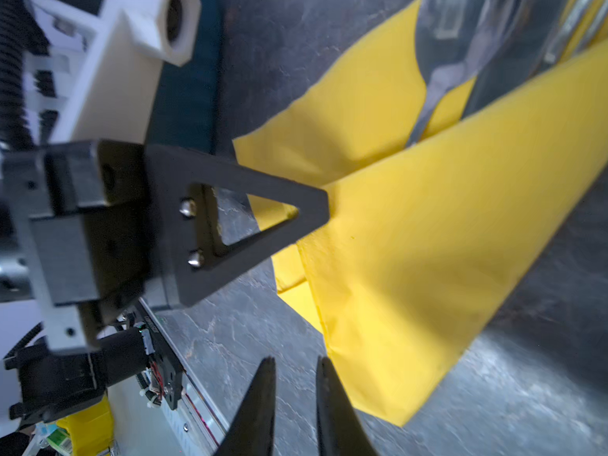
[request] How far does the surface at (450, 439) sit from the surface at (384, 439)? Answer in centimetres. Return JSON.
[reply] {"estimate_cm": 3.7}
[request] How far off is the surface at (384, 439) from whoever took this picture? Answer in centimetres. Return JSON.
[reply] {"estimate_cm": 15.0}
[request] What is the distance between the camera and the surface at (294, 77)? Answer in centimetres. Return JSON.
[reply] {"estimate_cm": 16.2}
